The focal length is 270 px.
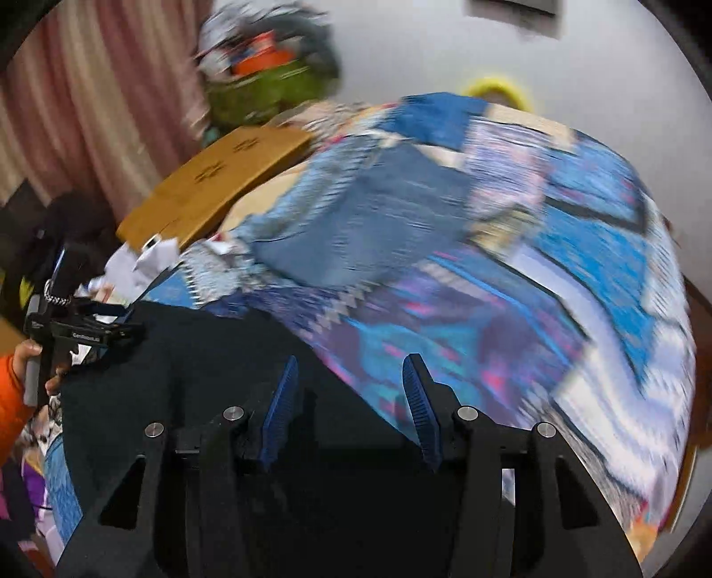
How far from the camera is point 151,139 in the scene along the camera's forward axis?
1021 mm

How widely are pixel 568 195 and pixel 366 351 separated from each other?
1.576 ft

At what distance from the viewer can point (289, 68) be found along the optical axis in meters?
1.045

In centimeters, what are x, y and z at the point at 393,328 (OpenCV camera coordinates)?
(3.5, 2.6, 20.6)

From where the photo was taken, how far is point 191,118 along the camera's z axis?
117.6 cm

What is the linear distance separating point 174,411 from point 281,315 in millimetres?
134

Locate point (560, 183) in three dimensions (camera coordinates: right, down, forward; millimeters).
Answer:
(400, -209, 369)

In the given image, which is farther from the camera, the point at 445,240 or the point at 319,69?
the point at 319,69

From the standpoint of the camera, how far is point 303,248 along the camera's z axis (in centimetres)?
36.5

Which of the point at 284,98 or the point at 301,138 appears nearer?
the point at 301,138

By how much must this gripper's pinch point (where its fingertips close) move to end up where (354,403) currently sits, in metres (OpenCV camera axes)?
(0.003, 0.025, 0.017)

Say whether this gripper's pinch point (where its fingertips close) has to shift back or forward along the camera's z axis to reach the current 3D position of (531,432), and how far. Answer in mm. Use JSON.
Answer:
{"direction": "back", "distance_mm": 67}

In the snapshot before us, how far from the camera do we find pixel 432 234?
1.126ft

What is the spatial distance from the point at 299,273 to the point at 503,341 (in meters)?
0.246

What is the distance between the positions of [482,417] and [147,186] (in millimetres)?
1664

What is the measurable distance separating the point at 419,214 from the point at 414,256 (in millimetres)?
94

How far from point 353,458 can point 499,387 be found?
12.9 centimetres

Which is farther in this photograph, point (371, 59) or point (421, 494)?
point (371, 59)

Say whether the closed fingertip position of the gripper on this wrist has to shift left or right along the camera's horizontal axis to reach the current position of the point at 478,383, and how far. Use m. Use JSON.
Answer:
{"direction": "right", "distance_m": 0.097}

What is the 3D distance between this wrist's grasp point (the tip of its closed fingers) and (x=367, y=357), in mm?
63

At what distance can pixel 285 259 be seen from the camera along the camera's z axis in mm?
354

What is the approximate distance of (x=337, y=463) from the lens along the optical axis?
0.403 feet

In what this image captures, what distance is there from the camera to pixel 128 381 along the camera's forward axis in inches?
7.28

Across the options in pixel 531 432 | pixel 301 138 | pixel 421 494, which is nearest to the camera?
pixel 531 432

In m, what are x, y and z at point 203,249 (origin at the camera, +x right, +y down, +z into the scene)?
(-0.212, -0.067, 0.362)

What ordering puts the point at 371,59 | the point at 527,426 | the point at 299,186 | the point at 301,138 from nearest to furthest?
the point at 527,426, the point at 299,186, the point at 301,138, the point at 371,59

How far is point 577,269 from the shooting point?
0.682 feet
